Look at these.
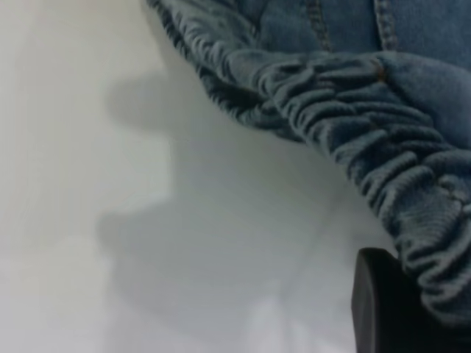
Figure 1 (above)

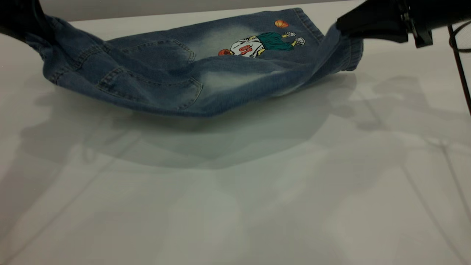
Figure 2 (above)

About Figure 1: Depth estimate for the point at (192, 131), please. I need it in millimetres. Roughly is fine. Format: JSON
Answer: {"result_mm": 256}
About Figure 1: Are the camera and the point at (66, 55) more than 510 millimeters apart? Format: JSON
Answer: {"result": false}
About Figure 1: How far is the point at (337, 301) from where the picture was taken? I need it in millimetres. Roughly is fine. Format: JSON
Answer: {"result_mm": 276}
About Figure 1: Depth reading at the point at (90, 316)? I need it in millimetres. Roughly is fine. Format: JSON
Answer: {"result_mm": 257}
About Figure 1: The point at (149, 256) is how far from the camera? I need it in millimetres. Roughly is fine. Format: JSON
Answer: {"result_mm": 259}
